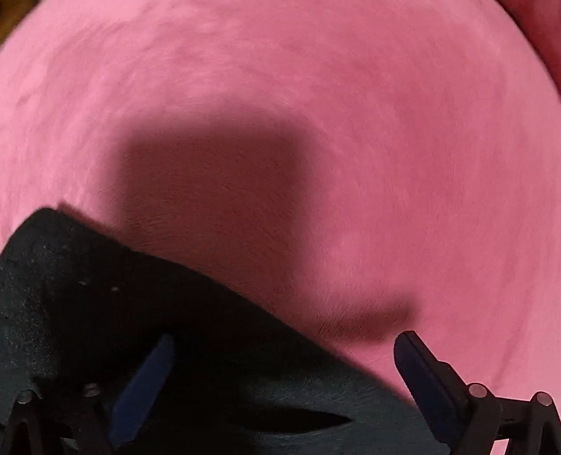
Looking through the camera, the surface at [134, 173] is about 11.5 centimetres away.
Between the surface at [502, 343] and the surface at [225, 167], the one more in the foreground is the surface at [225, 167].
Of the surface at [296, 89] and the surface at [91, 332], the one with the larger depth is the surface at [296, 89].
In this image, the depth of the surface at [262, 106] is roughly 13.0 centimetres.
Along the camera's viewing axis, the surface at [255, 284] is 12.2 centimetres out.
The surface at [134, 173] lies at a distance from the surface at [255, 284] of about 8.0 centimetres.
